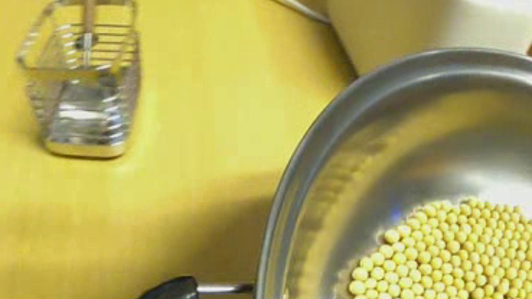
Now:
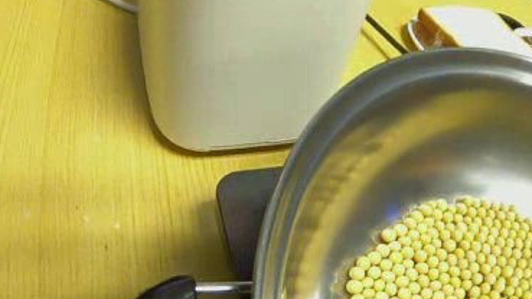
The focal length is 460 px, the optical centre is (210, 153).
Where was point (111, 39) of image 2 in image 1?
[315, 42]
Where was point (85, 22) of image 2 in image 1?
[287, 26]
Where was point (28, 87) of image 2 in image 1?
[263, 74]
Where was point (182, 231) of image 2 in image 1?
hidden
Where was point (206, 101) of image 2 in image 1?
hidden
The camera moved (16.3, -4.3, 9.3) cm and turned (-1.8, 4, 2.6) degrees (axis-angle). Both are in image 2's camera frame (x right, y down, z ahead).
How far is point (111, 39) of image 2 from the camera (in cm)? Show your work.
Match in image 1: (315, 42)
Lens distortion: too large to triangulate
Depth ≈ 39.5 cm
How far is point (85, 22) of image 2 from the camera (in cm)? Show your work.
Match in image 1: (287, 26)
Lens distortion: too large to triangulate
Depth ≈ 41.0 cm
